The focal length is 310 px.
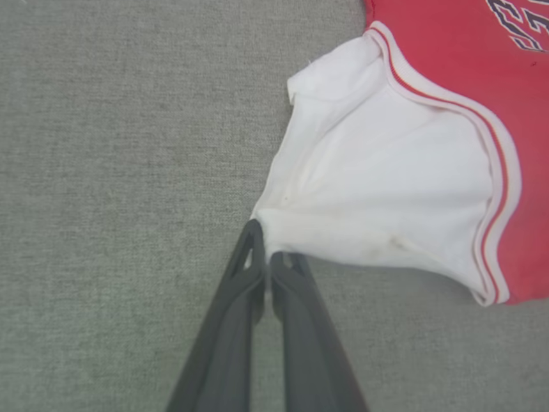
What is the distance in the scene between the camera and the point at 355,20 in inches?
7.33

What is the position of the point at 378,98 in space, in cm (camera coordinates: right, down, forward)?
(5.3, -5.5, 15.8)

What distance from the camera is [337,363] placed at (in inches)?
2.37

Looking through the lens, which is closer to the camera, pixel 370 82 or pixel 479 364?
pixel 479 364

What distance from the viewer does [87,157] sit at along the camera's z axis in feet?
0.459

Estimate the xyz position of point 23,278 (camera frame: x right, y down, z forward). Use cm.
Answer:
(-10.0, 2.9, 12.3)

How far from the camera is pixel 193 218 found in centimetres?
13.6

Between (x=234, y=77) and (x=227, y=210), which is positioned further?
(x=234, y=77)

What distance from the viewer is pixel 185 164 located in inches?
5.63

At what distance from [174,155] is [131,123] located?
0.087ft

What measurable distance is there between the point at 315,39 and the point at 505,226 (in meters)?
0.140

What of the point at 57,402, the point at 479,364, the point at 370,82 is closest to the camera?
the point at 57,402

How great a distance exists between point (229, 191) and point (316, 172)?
4.0cm

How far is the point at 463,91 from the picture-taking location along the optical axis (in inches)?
6.29

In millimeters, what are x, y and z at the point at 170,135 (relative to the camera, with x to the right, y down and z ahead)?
(-49, -33, 147)

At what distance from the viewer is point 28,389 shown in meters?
0.114

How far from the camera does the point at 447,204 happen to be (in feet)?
0.449

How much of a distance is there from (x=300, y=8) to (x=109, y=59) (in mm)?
113

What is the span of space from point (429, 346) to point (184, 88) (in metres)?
0.167

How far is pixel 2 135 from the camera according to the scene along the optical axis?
0.140 m

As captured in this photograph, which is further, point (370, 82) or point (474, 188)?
point (370, 82)

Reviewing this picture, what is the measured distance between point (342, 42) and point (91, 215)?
16.0 cm

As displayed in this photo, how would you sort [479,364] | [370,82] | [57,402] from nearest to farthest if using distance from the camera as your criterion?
[57,402], [479,364], [370,82]
